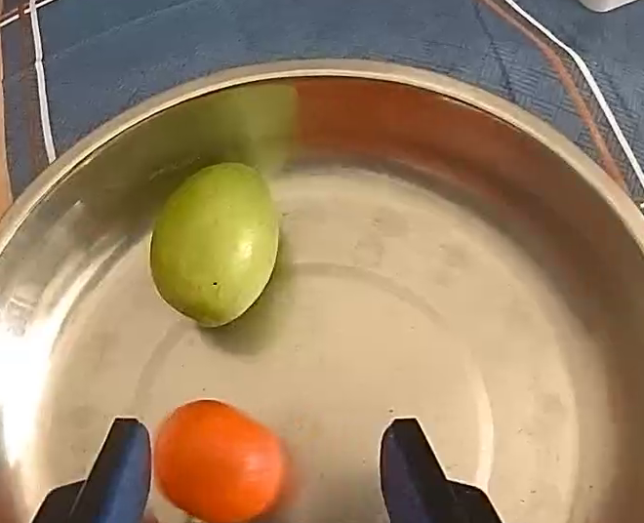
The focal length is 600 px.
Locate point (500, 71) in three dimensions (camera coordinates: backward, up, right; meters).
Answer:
(-0.208, 0.070, 0.067)

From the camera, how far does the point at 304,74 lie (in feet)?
0.618

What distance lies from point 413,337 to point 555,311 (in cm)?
4.6

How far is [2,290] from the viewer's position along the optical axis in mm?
176

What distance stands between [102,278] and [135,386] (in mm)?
40

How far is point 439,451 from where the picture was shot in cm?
16.9

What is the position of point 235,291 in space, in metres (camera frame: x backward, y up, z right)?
(-0.168, -0.008, -0.024)

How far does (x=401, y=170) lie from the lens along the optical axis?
0.196 metres

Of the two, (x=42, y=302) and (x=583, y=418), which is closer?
(x=583, y=418)

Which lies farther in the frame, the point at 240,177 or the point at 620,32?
the point at 620,32

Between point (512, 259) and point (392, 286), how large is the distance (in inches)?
1.56

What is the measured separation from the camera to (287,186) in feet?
0.665

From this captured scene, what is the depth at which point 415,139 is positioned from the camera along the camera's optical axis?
191mm

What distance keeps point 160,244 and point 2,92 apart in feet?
0.446

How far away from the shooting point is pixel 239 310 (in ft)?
0.565

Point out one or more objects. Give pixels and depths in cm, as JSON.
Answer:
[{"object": "pear", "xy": [216, 256], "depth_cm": 16.6}, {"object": "orange", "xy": [221, 462], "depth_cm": 14.4}, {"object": "bowl", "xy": [606, 197], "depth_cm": 16.0}]

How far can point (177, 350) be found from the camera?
0.619ft
